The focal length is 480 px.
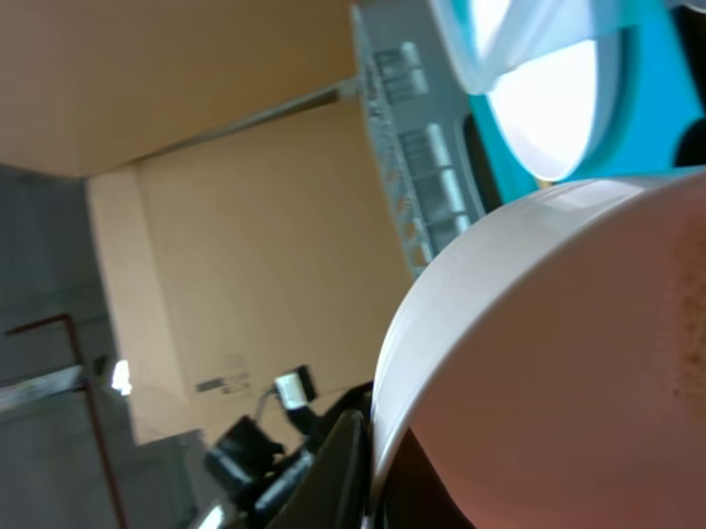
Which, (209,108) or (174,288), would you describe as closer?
(209,108)

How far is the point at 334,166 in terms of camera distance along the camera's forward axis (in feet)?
3.532

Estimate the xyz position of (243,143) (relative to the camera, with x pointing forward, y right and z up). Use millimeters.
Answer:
(1063, -241, 268)

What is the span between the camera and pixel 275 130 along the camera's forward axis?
1066mm

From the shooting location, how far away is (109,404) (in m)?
2.184

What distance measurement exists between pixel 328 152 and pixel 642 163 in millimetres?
870

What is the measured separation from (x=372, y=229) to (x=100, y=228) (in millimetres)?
596

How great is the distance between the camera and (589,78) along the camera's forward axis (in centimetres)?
27.2

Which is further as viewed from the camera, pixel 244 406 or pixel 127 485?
pixel 127 485

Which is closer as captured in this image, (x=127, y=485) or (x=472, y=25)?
(x=472, y=25)

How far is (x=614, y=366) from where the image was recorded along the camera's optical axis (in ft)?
0.457

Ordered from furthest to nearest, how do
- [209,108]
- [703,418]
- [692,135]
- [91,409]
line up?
1. [91,409]
2. [209,108]
3. [692,135]
4. [703,418]

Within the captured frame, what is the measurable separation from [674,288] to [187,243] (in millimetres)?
1041

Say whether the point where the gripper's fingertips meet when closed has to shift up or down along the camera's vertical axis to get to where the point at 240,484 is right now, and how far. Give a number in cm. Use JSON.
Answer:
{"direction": "down", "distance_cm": 20.7}

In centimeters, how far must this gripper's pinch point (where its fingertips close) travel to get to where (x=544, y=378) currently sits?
7.0

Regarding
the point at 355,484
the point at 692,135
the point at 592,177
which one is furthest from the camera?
the point at 592,177

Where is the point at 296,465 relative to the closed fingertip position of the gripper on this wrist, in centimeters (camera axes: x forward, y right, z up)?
(42.2, -6.4, -18.2)

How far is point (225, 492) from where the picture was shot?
0.547 metres

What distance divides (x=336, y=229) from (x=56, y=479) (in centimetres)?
192.2

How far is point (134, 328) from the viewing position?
3.497ft

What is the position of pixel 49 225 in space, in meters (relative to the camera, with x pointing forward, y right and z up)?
(2.061, -1.288, 0.166)

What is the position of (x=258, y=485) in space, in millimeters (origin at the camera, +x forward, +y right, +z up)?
(526, -103, -243)

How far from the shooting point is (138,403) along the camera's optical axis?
3.528 ft

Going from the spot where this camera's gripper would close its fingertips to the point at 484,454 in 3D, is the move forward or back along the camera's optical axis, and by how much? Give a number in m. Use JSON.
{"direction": "forward", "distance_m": 0.043}

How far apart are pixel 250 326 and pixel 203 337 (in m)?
0.105

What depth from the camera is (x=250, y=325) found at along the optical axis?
42.60 inches

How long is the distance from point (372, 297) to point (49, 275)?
165.6 cm
